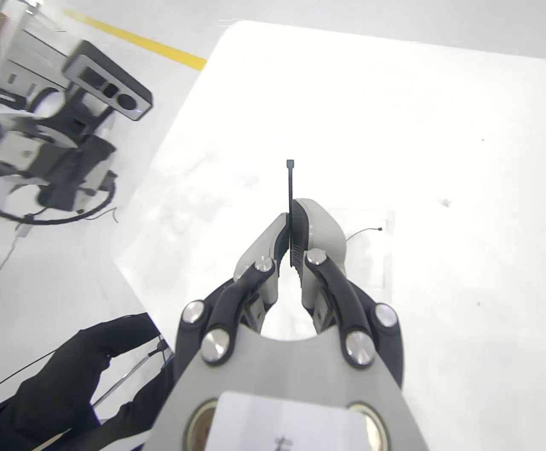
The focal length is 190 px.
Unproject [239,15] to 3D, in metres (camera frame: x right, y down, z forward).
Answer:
(-0.382, -1.504, 1.466)

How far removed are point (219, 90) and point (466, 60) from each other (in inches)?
15.67

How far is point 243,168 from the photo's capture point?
33.0 centimetres

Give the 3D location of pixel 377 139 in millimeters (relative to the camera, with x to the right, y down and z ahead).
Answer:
(119, -95, 254)

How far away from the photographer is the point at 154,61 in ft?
5.992

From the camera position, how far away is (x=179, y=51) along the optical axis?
1.697 m

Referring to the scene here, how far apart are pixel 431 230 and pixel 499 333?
0.109m

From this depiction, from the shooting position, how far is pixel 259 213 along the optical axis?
0.302 m

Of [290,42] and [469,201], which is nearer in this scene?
[469,201]

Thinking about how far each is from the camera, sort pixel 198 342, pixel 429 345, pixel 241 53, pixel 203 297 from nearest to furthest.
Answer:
pixel 198 342
pixel 429 345
pixel 203 297
pixel 241 53

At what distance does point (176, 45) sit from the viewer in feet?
5.652

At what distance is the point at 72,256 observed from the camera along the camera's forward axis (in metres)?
1.791

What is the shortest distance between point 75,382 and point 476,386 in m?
1.042

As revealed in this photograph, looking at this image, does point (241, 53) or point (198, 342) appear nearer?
point (198, 342)

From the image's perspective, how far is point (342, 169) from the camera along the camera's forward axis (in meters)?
0.267

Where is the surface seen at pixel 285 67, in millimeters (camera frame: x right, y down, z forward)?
(-7, -256, 338)

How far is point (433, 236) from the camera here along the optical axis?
216mm

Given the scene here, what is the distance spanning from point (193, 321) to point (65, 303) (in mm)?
2732

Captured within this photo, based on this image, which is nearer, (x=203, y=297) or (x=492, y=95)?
(x=492, y=95)

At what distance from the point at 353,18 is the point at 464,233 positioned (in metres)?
1.431

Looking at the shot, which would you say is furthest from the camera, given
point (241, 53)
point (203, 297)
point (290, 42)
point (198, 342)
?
point (241, 53)

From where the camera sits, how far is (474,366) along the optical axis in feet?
0.604

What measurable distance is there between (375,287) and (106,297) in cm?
212.6
